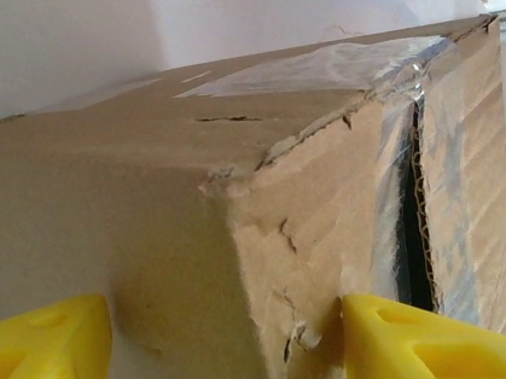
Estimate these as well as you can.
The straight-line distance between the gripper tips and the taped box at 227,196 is 1.5 in.
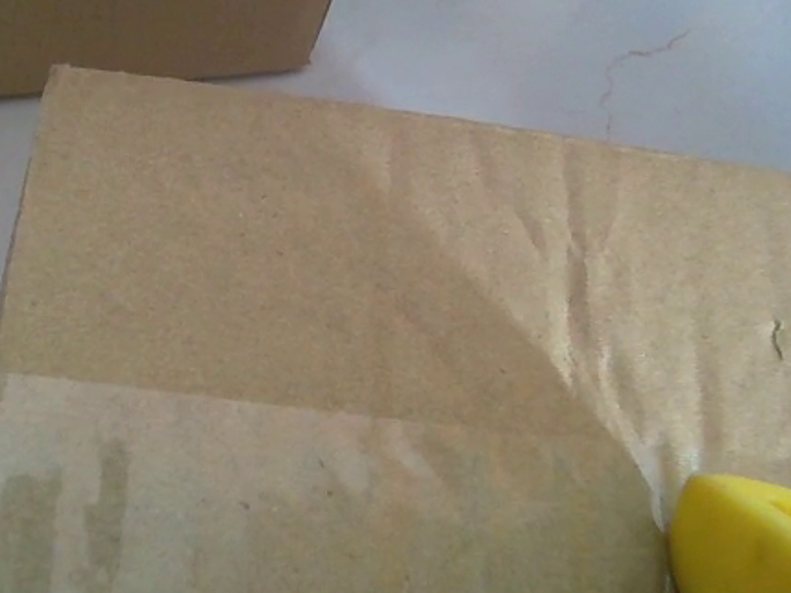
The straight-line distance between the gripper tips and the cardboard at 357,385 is 0.7 in.
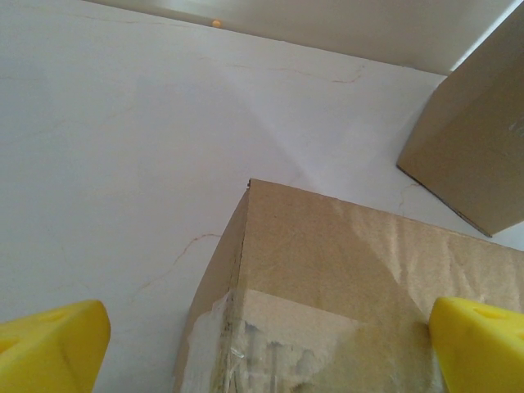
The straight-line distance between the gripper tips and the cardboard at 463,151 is 12.1 in.
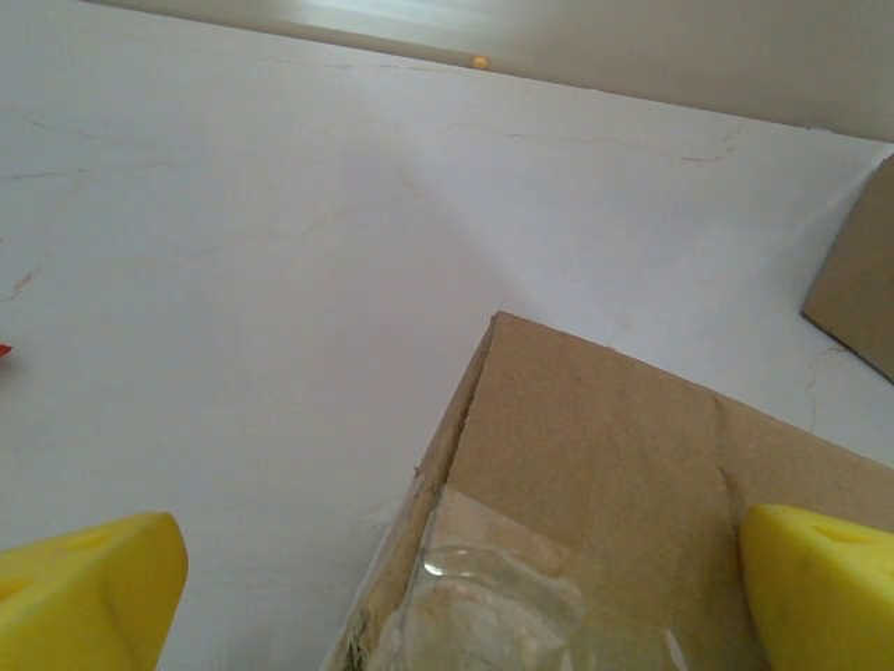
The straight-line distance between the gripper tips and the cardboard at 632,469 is 1.3 in.
